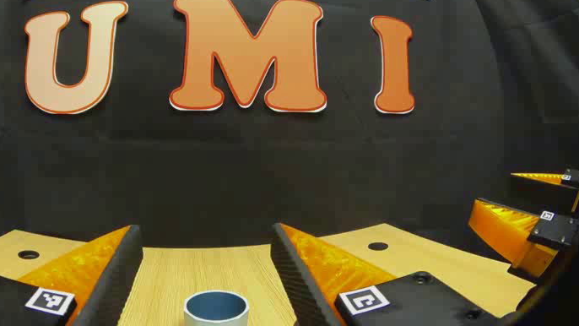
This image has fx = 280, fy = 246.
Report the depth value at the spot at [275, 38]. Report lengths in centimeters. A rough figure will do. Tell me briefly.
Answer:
The camera is 59 cm from the spot at [275, 38].
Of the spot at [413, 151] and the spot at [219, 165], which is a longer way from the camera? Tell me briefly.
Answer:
Probably the spot at [413, 151].
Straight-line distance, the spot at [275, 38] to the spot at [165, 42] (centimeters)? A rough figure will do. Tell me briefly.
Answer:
Straight line: 27 cm.
